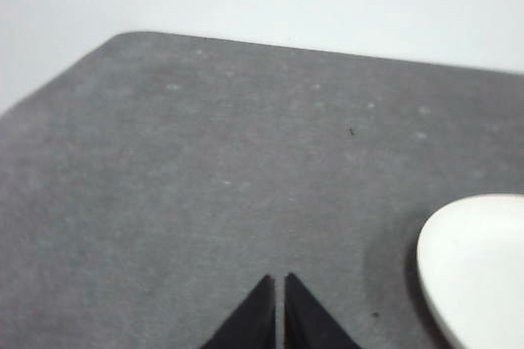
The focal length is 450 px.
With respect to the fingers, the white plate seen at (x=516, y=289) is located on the right.
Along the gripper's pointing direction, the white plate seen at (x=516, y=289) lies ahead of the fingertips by 15 cm.
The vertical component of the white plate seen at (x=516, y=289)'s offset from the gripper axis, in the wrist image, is 10 cm down.
